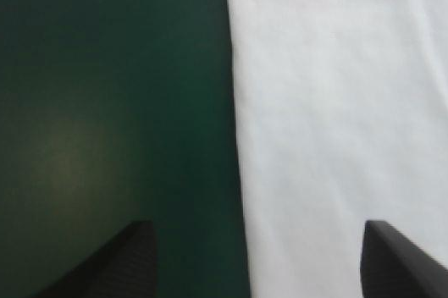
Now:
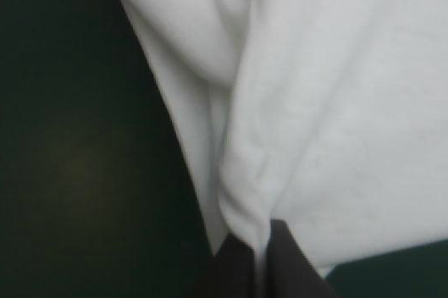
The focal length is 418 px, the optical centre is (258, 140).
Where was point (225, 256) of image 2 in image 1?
on the gripper
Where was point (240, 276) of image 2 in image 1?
on the gripper
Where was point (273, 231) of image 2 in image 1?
on the gripper
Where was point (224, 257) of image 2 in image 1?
on the gripper
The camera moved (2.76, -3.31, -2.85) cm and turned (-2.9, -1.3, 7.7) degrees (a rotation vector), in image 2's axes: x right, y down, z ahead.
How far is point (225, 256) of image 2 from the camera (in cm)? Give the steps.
Same point in image 1: it moves with the camera, so can't triangulate
Estimated depth ≈ 9.4 cm
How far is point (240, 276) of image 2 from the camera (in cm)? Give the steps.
Same point in image 1: it moves with the camera, so can't triangulate
Estimated depth ≈ 8.6 cm
